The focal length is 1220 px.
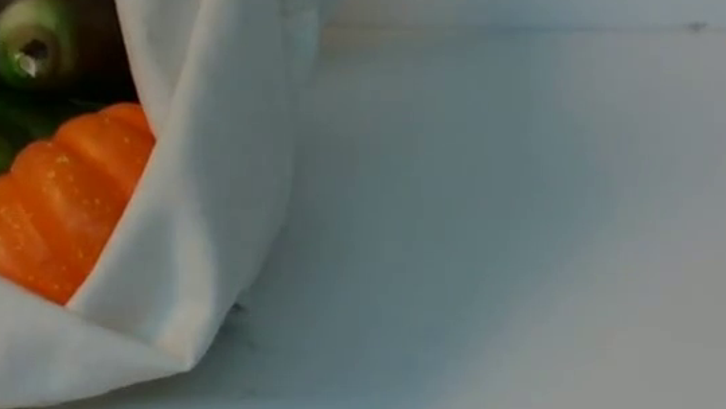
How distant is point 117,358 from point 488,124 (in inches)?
9.52

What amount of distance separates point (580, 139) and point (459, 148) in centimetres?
5.0

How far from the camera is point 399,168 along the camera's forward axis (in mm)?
474

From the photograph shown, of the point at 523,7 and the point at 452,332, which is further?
the point at 523,7

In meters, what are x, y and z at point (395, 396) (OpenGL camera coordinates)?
(0.010, -0.056, -0.350)

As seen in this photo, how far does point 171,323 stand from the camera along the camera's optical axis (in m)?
0.309

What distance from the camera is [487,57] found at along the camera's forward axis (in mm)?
559

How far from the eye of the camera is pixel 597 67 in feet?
1.802

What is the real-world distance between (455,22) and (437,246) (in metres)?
0.216

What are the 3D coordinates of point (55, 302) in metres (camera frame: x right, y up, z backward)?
(-0.079, -0.025, -0.314)

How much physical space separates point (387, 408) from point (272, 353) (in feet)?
0.142

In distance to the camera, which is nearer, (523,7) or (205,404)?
(205,404)

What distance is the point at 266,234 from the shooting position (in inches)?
13.42

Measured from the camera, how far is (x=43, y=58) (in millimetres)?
369

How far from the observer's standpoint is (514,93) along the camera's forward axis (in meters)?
0.529

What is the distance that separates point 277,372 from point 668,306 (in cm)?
12.8

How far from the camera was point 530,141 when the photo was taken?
1.616ft

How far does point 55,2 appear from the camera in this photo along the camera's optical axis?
0.375 meters

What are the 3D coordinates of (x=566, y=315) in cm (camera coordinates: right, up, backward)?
(6.5, -3.5, -38.5)

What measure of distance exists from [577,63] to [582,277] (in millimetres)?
172
